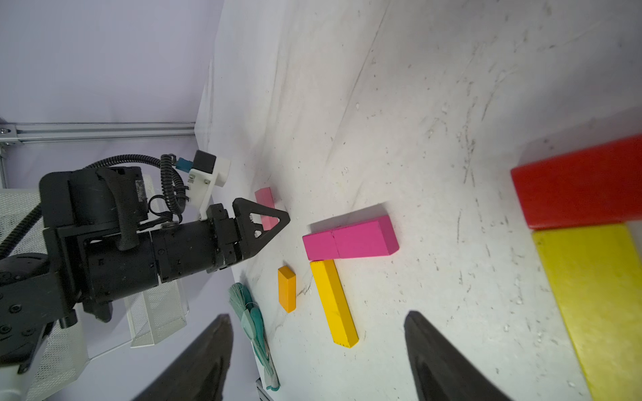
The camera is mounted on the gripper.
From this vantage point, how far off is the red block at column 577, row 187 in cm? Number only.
10.0
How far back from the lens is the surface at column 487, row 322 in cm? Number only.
15.2
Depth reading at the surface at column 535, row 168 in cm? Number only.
10.9
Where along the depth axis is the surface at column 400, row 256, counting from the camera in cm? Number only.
19.4
